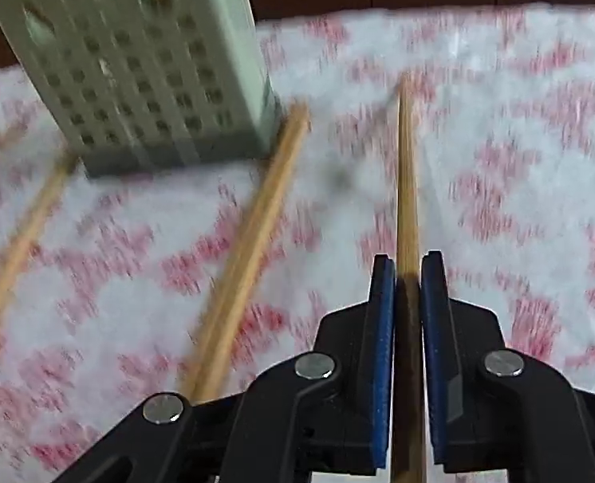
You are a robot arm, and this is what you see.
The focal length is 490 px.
Question: What is the depth value of point column 294, row 438? Reply in plain English.
Answer: I'd say 0.072 m.

Question: Is it the case that point column 263, row 93 is closer to the camera than point column 267, row 34?
Answer: yes

Question: Where along the depth axis is point column 542, row 141, counting from the camera? Reply in plain English.
Answer: About 0.236 m from the camera.

Question: How far into the scene is point column 210, row 293, counting from the camera? Reply in plain English.
Answer: 0.227 m, roughly.

Question: quick check: point column 517, row 357 or point column 180, row 210 closer to cam? Reply in plain English.
Answer: That's point column 517, row 357.

